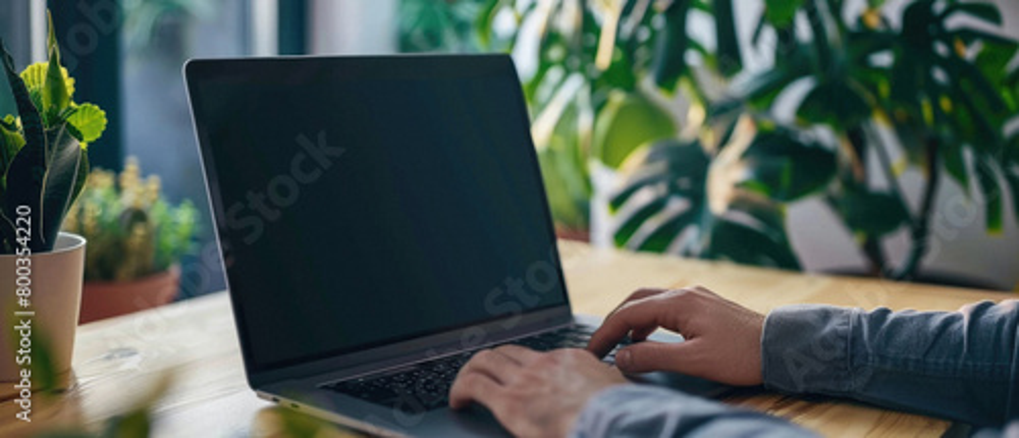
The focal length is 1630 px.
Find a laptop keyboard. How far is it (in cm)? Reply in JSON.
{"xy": [445, 371], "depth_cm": 125.6}
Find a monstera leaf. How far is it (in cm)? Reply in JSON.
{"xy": [689, 212], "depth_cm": 240.0}
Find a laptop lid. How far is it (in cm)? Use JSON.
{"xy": [373, 202], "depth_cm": 133.7}
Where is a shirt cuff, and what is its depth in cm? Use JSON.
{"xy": [808, 349], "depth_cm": 125.9}
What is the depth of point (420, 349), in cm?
132.1
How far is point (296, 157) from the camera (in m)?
1.284
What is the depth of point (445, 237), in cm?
138.7
